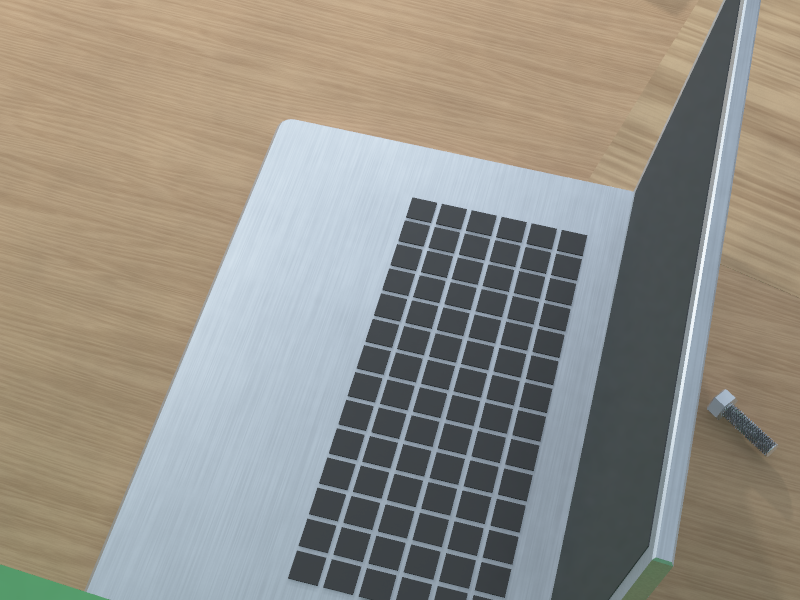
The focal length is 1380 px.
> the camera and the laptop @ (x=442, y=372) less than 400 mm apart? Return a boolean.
false
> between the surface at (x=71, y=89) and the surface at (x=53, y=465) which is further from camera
the surface at (x=71, y=89)
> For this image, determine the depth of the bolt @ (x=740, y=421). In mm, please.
about 778 mm
